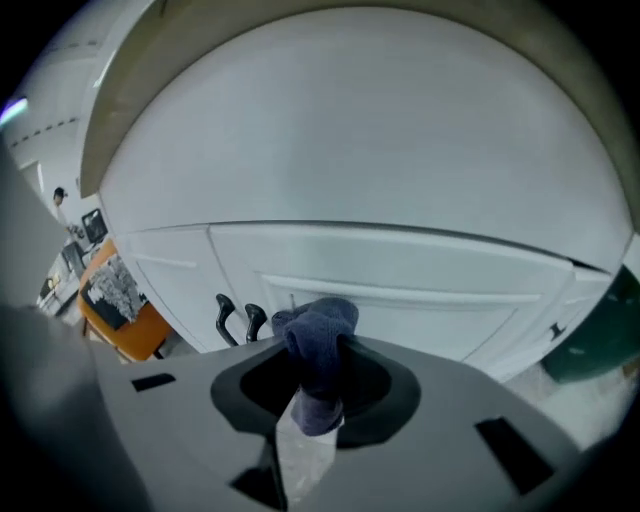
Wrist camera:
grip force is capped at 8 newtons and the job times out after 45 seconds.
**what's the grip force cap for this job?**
the grip force is capped at 8 newtons.

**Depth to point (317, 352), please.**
Approximately 8.3 cm

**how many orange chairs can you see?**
i can see one orange chair.

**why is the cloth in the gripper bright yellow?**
it isn't, it's dark bluish purple

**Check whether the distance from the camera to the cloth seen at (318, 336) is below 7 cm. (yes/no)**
No

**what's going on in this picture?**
a gripper is holding a piece of cloth in front of white cabinets, with a chair and a person off in the background on the left.

